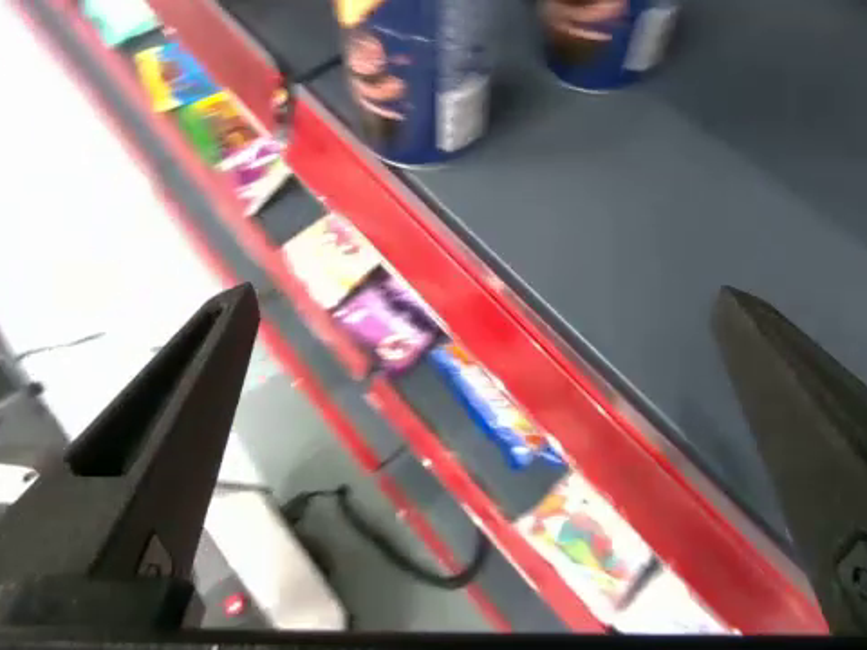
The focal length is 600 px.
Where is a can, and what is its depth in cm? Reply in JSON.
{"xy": [416, 53], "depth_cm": 22.0}
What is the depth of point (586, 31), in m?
0.286
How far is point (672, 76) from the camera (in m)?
0.324
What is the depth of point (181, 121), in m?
0.853
